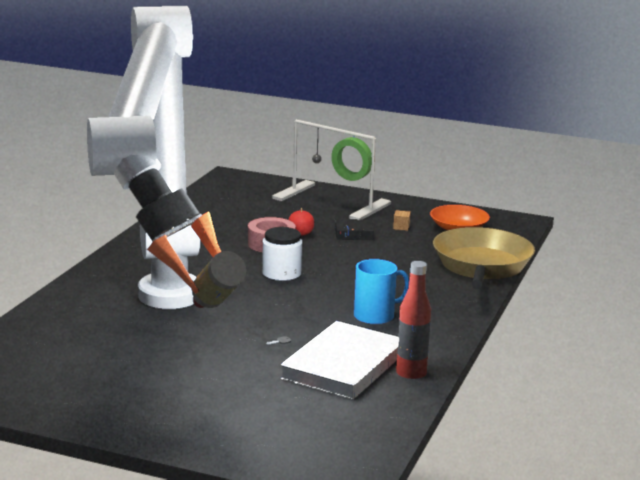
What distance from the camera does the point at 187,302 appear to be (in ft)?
9.363

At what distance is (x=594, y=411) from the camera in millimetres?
4412

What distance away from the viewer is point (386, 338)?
267.9 cm

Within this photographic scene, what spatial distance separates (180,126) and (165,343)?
1.510ft

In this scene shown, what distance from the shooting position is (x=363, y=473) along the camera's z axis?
88.87 inches

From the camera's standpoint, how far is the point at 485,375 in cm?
462.8

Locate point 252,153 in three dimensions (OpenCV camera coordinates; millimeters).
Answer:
(-350, -449, 6867)

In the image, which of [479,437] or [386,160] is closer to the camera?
[479,437]

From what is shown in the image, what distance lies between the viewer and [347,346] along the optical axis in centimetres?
263.9

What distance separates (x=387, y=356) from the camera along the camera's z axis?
261.1 centimetres

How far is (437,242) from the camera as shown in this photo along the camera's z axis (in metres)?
3.168

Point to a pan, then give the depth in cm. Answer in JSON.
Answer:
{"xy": [483, 253], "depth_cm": 319.9}

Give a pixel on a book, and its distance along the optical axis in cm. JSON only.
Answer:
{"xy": [342, 360], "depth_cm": 258.1}

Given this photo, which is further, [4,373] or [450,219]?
[450,219]

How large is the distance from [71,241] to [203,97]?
2367 mm

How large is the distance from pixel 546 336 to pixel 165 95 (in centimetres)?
256.0

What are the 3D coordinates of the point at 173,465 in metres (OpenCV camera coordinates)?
(-0.250, 0.385, 2.260)

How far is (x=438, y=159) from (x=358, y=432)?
4.593m

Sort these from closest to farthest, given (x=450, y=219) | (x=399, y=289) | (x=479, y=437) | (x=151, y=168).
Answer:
(x=151, y=168) → (x=399, y=289) → (x=450, y=219) → (x=479, y=437)
